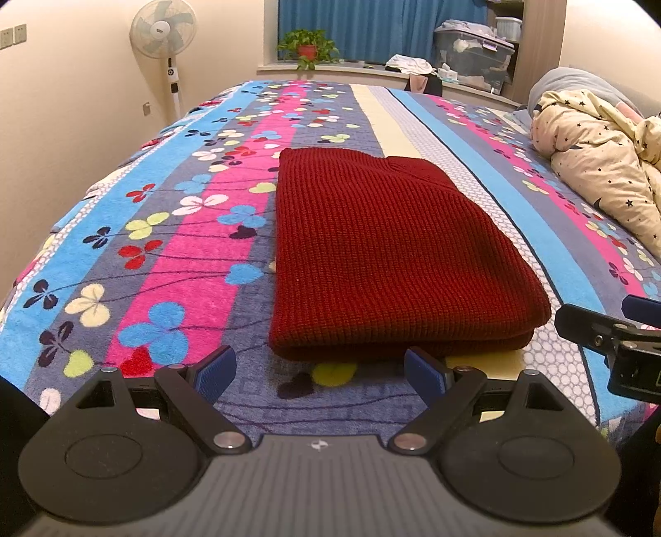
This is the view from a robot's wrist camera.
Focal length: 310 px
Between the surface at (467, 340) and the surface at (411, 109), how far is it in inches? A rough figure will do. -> 45 in
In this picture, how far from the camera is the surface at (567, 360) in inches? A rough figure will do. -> 10 in
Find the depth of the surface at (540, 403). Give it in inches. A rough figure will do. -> 3 in
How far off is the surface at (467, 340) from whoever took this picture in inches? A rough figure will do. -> 9 in
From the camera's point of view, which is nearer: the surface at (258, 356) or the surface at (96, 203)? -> The surface at (258, 356)
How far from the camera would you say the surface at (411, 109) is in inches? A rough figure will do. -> 42 in
